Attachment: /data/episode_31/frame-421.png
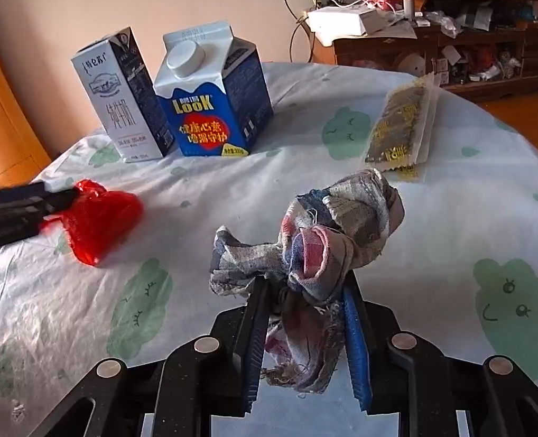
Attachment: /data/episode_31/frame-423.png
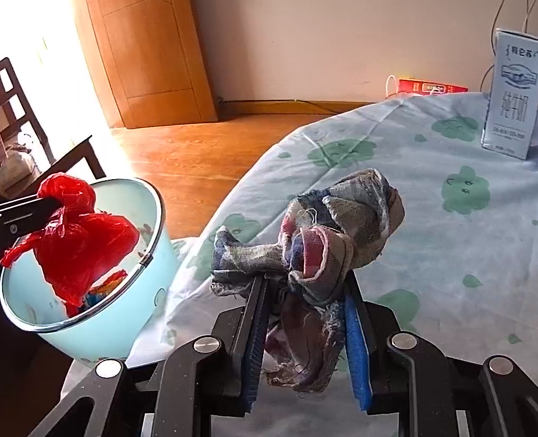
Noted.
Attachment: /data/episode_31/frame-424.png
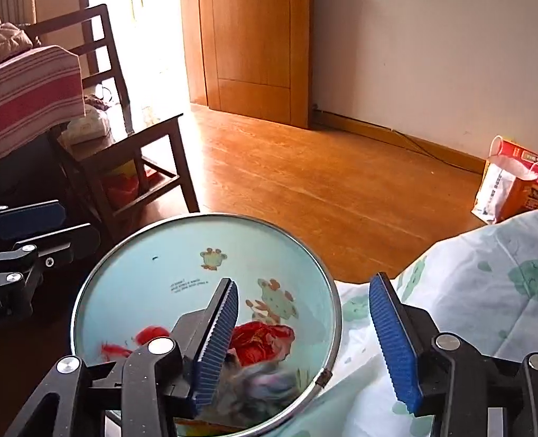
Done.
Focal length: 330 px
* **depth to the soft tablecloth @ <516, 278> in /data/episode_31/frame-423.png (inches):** 7
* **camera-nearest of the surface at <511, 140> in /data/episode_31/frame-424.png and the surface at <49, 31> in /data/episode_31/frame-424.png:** surface at <49, 31> in /data/episode_31/frame-424.png
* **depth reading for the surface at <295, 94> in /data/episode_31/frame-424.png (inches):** 69
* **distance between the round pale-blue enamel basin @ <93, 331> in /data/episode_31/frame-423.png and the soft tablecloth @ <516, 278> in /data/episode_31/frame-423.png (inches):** 13
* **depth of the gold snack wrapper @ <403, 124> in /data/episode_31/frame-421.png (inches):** 9
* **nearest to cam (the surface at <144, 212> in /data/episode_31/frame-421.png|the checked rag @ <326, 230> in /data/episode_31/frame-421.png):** checked rag @ <326, 230> in /data/episode_31/frame-421.png
